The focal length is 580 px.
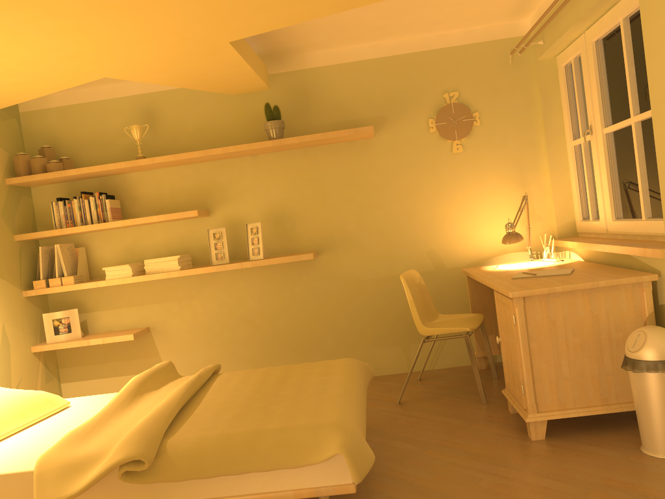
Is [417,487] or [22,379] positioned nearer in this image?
[417,487]

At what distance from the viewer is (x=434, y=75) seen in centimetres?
414

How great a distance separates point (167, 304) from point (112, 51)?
202 cm

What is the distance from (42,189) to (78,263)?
0.67 m

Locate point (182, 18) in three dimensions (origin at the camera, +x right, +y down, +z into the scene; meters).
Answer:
(-0.68, -1.04, 2.60)

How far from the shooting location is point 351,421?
2.12 meters

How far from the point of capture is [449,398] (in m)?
3.52

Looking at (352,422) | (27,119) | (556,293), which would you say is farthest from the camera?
(27,119)

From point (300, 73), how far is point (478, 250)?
1821 mm

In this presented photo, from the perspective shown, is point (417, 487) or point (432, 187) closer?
point (417, 487)

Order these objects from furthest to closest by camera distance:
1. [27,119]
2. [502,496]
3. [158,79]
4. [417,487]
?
[27,119], [158,79], [417,487], [502,496]

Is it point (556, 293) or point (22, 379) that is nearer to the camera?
point (556, 293)

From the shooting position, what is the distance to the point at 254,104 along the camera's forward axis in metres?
4.22

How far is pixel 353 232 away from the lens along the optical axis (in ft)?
13.8

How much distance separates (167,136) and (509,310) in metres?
2.78

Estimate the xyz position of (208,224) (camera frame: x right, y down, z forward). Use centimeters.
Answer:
(-92, -19, 428)

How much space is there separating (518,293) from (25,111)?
3785 mm

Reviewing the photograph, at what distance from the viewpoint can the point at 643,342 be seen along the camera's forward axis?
2.40 meters

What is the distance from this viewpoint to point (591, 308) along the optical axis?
2.71 metres

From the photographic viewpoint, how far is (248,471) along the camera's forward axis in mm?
2043

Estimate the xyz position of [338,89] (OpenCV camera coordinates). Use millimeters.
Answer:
(45, -1162, 4181)

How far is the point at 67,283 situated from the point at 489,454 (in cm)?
305

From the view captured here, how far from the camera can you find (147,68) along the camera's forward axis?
3.23 m
